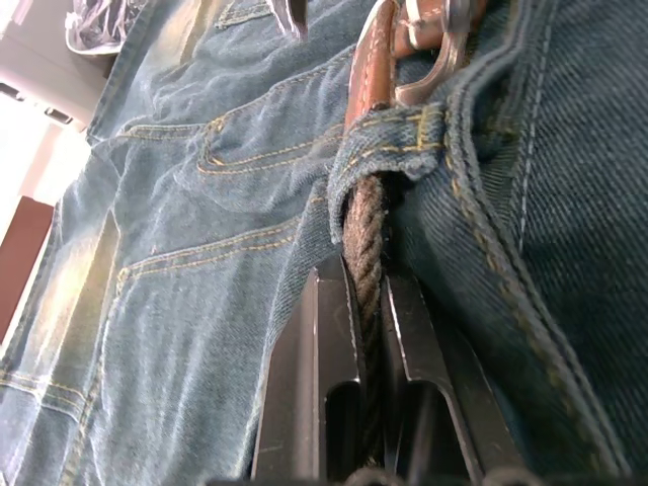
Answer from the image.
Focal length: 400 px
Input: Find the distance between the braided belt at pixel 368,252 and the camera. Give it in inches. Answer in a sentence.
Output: The braided belt at pixel 368,252 sits 3.1 in from the camera.
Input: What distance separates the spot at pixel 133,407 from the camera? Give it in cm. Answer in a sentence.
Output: In camera coordinates, the spot at pixel 133,407 has a depth of 17.8 cm.
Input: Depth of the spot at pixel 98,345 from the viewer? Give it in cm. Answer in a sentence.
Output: Relative to the camera, the spot at pixel 98,345 sits at a depth of 22.7 cm.
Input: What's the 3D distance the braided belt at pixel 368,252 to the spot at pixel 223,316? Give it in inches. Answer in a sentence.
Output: The actual distance between the braided belt at pixel 368,252 and the spot at pixel 223,316 is close to 3.7 in.
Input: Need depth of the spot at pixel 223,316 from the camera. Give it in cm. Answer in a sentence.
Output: The camera is separated from the spot at pixel 223,316 by 15.5 cm.
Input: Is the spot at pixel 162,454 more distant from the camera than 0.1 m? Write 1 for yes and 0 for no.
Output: 1
